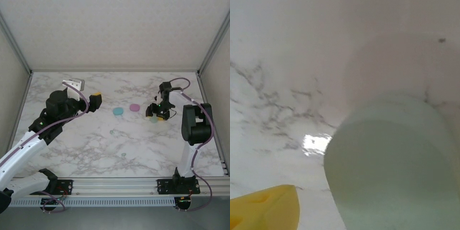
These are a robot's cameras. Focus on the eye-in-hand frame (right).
Input: sideways + vertical offset from gripper axis to the mint-green oval plastic case near (398, 183)
I need it in mm.
Output: Right 3 mm, up 13 mm.
Input: What is the depth value of the mint-green oval plastic case near (398, 183), in mm?
Output: 81 mm.
